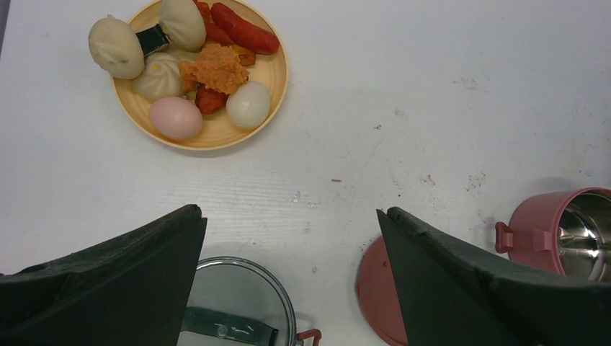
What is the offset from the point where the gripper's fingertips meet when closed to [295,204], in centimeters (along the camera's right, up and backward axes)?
(-0.4, -1.6, -22.5)

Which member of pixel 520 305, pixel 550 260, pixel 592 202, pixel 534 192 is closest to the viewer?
pixel 520 305

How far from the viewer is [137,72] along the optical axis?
32.4 centimetres

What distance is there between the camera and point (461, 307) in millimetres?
76

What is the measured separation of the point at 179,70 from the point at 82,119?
127 millimetres

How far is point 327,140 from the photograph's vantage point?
15.55 inches

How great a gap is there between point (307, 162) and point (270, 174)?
0.156 feet

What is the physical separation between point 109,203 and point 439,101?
435 millimetres

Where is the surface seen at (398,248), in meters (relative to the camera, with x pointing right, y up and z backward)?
(0.039, -0.029, -0.127)

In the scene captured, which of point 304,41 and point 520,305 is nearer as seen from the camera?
point 520,305

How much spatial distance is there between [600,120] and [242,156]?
536 mm

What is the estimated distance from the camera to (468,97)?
439mm

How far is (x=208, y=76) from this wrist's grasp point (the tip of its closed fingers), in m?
0.228

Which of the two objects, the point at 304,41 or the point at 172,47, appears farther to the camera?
the point at 304,41

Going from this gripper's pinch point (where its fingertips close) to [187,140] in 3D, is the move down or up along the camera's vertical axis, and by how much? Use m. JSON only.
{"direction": "up", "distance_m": 0.057}

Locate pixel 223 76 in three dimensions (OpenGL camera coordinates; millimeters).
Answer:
(-83, 104, -321)

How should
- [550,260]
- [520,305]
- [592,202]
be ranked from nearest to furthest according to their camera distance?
1. [520,305]
2. [550,260]
3. [592,202]

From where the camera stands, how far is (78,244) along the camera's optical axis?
33.1 cm

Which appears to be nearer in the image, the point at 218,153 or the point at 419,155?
the point at 218,153

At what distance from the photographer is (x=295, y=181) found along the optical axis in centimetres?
37.9

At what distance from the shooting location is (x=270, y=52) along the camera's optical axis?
377mm

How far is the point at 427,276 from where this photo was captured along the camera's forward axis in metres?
0.097

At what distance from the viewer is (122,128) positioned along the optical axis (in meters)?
0.359

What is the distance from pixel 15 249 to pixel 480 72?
24.22 inches

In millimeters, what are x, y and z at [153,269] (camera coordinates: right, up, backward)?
(-48, -30, -100)

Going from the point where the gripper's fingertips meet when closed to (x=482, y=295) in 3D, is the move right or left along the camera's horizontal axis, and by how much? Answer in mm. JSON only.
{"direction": "right", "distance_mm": 44}

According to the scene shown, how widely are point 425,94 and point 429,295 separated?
389 millimetres
